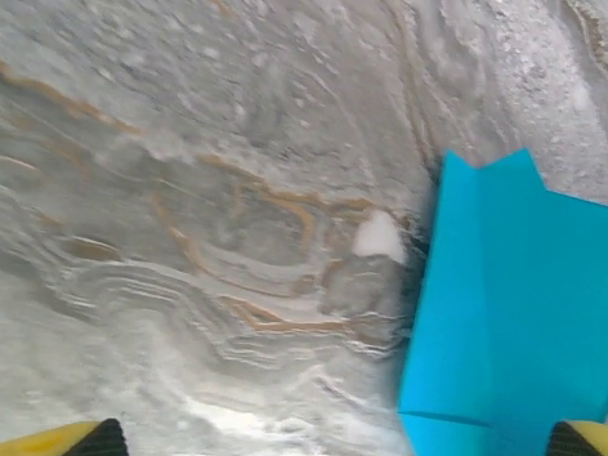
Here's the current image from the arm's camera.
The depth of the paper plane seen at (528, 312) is 18.7 cm.
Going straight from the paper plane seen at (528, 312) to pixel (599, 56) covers 13.5 cm.
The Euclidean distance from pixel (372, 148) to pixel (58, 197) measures 10.2 cm.
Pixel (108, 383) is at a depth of 14.1 cm.
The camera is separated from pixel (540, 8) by 22.0 cm.
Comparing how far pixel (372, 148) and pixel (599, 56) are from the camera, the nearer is pixel (372, 148).
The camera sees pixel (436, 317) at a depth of 18.2 cm.
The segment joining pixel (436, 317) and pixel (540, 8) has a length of 14.5 cm.
